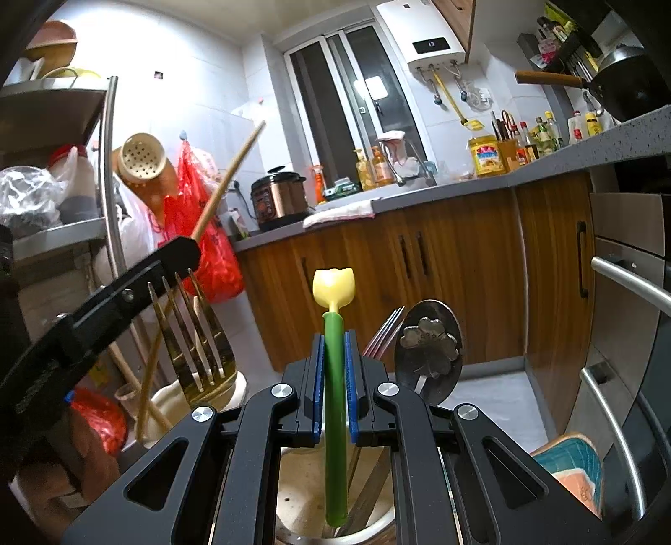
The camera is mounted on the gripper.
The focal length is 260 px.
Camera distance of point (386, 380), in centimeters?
8.8 cm or so.
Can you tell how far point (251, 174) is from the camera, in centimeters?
It's about 135.9 cm away.
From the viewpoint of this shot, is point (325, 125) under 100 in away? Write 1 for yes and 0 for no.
1
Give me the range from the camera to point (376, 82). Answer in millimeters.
It's 1360 mm away.
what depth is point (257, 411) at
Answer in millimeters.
Somewhere near 69 mm.
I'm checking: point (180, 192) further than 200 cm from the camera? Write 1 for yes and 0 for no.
0
